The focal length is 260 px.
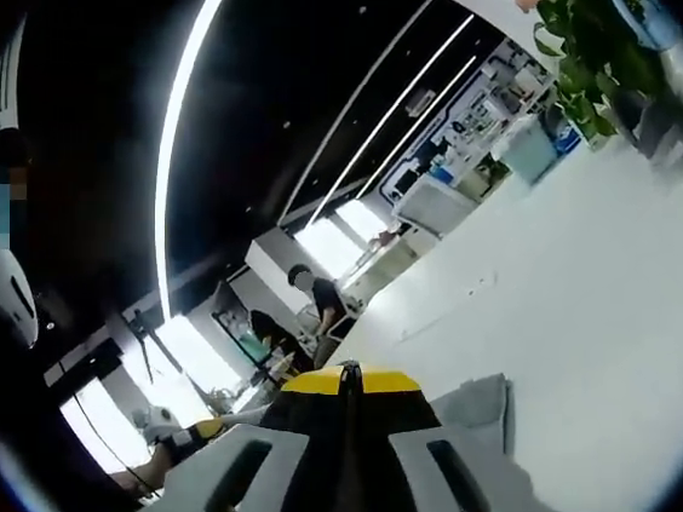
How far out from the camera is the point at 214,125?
2.067 m

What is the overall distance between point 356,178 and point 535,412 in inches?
226.25

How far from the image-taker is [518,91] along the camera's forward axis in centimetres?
206.0

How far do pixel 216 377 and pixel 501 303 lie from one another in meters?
4.734

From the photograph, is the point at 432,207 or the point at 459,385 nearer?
the point at 459,385

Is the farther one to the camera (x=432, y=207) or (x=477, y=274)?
(x=432, y=207)

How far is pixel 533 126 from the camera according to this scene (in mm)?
454

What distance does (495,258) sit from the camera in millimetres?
459

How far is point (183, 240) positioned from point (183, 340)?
210.3 cm

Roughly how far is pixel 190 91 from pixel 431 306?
2288 millimetres

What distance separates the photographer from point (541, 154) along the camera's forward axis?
47.6 cm

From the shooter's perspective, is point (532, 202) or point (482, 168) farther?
point (482, 168)

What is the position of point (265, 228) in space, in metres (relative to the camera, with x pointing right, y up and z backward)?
(-1.453, 0.533, -4.770)

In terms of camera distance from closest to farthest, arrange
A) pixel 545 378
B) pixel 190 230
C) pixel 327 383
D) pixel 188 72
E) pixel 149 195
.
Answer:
pixel 327 383, pixel 545 378, pixel 188 72, pixel 149 195, pixel 190 230

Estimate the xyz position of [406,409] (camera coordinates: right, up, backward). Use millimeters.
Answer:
(20, -48, -68)

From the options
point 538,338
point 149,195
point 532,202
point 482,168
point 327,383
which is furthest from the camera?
point 482,168

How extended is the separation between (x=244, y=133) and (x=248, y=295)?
3.298m

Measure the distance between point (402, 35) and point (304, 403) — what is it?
4.304 m

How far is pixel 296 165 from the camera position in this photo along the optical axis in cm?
386.0

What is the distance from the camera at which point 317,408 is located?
0.069 meters

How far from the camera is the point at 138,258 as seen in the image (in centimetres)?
249.0

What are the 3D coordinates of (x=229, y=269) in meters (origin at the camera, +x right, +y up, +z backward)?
(-2.261, -0.276, -4.840)

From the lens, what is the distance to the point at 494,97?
2327mm
